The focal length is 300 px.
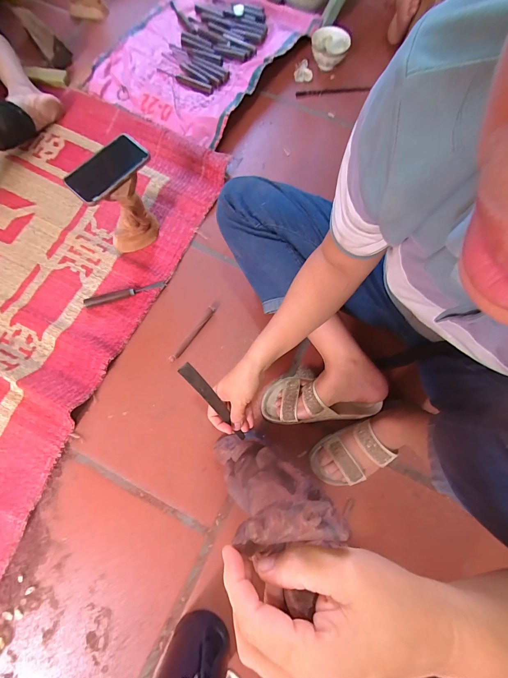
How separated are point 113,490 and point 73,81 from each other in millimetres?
1076

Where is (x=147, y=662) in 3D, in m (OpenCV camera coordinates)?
(-0.179, 0.542, 0.497)

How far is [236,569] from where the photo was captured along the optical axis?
7.34 inches

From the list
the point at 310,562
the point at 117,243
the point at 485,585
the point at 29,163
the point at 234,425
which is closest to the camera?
the point at 310,562

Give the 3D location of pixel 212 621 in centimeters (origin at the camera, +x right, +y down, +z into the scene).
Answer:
(-6.8, 46.0, 48.2)

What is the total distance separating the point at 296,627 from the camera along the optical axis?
0.525 feet

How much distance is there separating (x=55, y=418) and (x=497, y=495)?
690 mm

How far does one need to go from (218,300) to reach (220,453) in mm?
323

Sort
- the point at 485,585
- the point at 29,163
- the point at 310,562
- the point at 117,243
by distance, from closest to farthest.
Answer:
the point at 310,562
the point at 485,585
the point at 117,243
the point at 29,163

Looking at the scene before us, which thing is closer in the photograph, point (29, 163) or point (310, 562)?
point (310, 562)

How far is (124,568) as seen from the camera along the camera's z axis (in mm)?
526

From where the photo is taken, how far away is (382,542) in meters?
0.55

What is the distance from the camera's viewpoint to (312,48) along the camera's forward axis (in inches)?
31.28

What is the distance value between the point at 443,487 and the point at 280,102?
94.9cm

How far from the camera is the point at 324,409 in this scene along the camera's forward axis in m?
0.53

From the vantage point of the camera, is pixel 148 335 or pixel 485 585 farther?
pixel 148 335

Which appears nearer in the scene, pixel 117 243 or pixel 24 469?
pixel 24 469

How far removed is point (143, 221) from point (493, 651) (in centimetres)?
74.7

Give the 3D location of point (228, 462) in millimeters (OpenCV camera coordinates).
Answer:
(-45, 220, 528)

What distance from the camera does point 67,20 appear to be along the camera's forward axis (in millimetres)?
867

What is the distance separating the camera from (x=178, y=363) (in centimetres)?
62.9

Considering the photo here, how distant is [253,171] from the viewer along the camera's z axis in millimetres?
755

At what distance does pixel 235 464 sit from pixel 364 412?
0.26 metres
